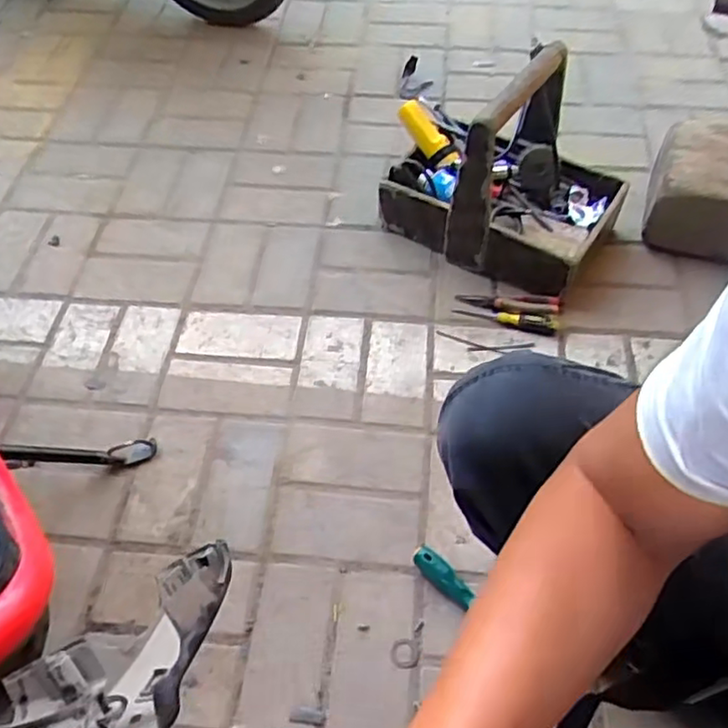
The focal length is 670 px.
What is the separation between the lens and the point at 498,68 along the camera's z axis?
5.046 ft

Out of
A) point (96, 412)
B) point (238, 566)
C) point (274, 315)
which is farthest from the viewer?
point (274, 315)

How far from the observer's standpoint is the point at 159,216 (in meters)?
1.210

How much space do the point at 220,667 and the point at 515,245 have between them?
0.718m

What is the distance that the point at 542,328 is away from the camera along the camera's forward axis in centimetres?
103.8

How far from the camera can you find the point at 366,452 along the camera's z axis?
932 millimetres

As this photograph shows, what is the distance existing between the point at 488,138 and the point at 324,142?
494 mm

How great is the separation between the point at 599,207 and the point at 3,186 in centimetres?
106.9

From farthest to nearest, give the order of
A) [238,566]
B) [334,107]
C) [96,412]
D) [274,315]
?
[334,107]
[274,315]
[96,412]
[238,566]

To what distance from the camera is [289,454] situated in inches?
36.64

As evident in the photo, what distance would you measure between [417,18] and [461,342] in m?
1.088

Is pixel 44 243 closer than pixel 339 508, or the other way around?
pixel 339 508

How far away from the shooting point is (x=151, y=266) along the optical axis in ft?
3.749

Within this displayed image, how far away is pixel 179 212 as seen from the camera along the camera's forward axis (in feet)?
3.987

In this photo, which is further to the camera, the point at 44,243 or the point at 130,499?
the point at 44,243

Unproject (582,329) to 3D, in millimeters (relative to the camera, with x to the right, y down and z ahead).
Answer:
(339, -54, 1041)

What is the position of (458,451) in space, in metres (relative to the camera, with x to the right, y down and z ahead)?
(0.069, 0.064, 0.490)

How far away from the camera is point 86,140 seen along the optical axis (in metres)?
1.351

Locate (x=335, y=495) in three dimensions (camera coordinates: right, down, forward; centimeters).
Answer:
(-3.8, 17.5, 89.4)

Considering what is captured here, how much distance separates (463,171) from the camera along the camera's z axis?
985 mm

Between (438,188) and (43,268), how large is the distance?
2.238ft

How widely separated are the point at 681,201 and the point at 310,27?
1056 mm

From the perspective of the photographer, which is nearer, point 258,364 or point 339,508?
point 339,508
